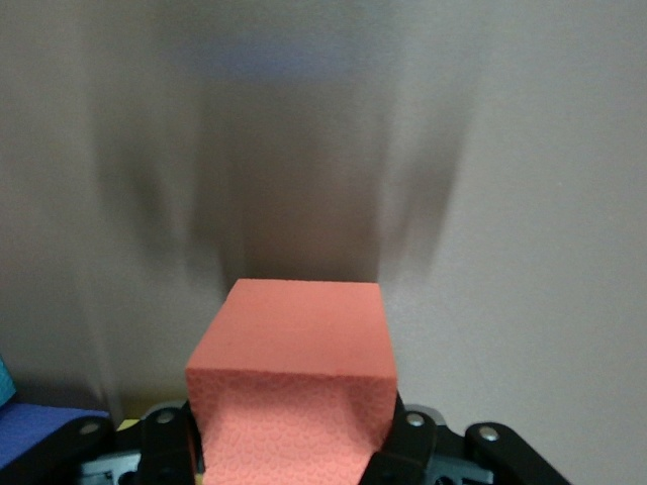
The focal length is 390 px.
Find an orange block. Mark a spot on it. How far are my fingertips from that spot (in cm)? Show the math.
Where the fingertips would meet: pixel (302, 394), depth ≈ 16.4 cm
Orange block: pixel (290, 369), depth ≈ 10.8 cm
Forward = object depth - fingertip depth = 10.8 - 16.4 = -5.6 cm
Right of the fingertips ≈ 0.0 cm
Down from the fingertips ≈ -2.8 cm
Total distance = √(forward² + right² + down²) = √((-5.6)² + 0.0² + (-2.8)²) = 6.3 cm
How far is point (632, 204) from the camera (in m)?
0.16
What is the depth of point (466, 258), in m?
0.17
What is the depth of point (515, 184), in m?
0.16
